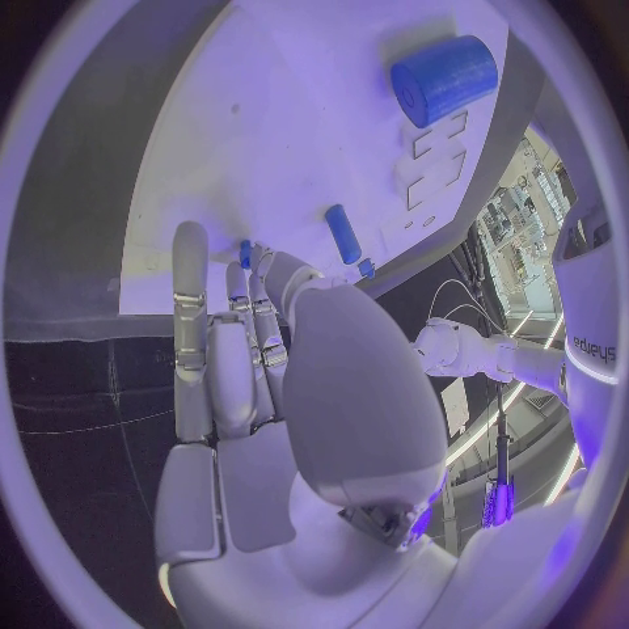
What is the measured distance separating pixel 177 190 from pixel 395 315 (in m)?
0.829

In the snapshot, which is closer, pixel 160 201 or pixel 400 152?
pixel 160 201

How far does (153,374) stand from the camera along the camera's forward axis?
539mm

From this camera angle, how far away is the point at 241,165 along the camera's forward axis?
0.087m

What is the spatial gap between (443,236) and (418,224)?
221 millimetres

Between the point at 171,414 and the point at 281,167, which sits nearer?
the point at 281,167

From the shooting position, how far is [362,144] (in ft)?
0.328

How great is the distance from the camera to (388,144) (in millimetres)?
104

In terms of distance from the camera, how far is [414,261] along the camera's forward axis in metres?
0.463

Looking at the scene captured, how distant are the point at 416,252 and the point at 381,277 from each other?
110 mm

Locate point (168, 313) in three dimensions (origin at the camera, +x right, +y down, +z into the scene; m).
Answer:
(-0.186, 0.000, 0.191)

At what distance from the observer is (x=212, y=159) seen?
7.5cm

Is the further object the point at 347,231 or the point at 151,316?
the point at 151,316

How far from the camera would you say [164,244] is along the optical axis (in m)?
0.103

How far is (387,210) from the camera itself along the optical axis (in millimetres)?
181

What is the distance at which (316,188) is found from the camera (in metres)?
0.125

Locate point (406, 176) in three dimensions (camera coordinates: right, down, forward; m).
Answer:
(0.087, -0.097, 0.122)

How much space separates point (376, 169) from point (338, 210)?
46 millimetres

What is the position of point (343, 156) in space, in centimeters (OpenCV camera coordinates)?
(2.6, -9.0, 10.6)

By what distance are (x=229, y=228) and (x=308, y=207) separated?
67 mm

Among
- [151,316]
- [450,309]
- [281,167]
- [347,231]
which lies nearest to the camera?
[281,167]

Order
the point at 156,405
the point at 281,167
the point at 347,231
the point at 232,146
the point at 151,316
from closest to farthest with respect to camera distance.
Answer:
the point at 232,146
the point at 281,167
the point at 347,231
the point at 151,316
the point at 156,405

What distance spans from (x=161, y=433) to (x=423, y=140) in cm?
92.6
